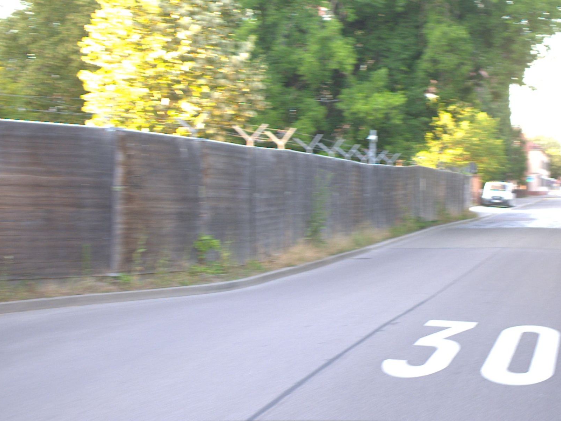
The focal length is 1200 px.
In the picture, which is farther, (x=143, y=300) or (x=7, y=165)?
(x=143, y=300)

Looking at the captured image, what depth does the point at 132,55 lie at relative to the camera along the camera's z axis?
27.0m

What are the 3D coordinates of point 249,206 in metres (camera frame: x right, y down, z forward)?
(-0.54, -0.06, 20.73)

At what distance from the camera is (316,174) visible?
2516 cm

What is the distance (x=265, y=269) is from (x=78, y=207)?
5.30m

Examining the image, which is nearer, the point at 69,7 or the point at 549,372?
the point at 549,372

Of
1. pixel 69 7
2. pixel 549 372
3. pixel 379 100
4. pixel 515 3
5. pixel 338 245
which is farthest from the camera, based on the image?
pixel 515 3

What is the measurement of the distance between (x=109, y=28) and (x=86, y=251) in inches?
419

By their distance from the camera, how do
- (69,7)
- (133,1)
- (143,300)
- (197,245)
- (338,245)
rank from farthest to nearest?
(69,7), (338,245), (133,1), (197,245), (143,300)

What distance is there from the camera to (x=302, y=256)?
22.9m

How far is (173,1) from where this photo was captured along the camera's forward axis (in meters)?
24.3

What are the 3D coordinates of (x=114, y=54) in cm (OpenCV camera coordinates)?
(-352, -329, 2554)

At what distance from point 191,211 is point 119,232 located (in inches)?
77.8

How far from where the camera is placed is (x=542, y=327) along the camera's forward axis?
13.1 m

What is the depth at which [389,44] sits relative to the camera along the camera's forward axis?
139 ft

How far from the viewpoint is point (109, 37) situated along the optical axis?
25650mm

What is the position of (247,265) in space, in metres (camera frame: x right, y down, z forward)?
(-0.55, 0.92, 20.20)

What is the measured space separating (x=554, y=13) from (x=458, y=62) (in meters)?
3.69

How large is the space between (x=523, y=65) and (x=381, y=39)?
5.02m

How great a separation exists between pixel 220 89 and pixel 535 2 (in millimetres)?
19140

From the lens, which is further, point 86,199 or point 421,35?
point 421,35

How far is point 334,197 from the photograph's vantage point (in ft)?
83.4

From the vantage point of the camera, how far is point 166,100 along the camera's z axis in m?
24.7
